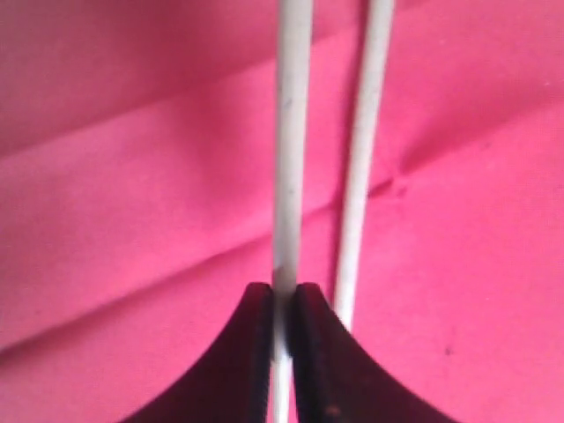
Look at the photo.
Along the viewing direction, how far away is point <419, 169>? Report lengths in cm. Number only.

14.6

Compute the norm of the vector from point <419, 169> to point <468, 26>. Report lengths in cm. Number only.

4.6

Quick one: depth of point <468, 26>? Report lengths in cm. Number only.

13.3

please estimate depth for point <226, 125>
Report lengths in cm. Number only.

13.0

